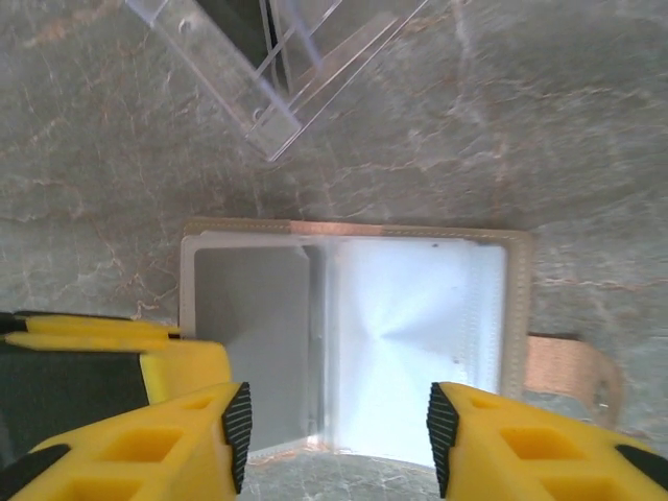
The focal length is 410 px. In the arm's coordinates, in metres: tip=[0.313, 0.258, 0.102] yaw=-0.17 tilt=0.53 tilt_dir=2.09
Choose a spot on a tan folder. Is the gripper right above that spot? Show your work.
Tan folder: pixel (418, 314)
Spot straight below the gripper: (406, 323)
Offset right in the image ≈ 0.004 m
Offset up in the image ≈ 0.004 m
Image right, in the arm's axes = (cos(yaw), sin(yaw)) = (cos(-0.17), sin(-0.17)) = (0.986, -0.169)
Image up, in the arm's axes = (-sin(yaw), cos(yaw)) = (0.169, 0.986)
Move = offset right × image right + offset up × image up = 0.004 × (0.986, -0.169) + 0.004 × (0.169, 0.986) = (0.005, 0.003) m
Goal = tip + move = (0.313, 0.258) + (0.005, 0.003) = (0.318, 0.261) m
Length of the move = √(0.005² + 0.003²) = 0.006 m
Lined up (within 0.02 m)? 0.006 < 0.02, so yes
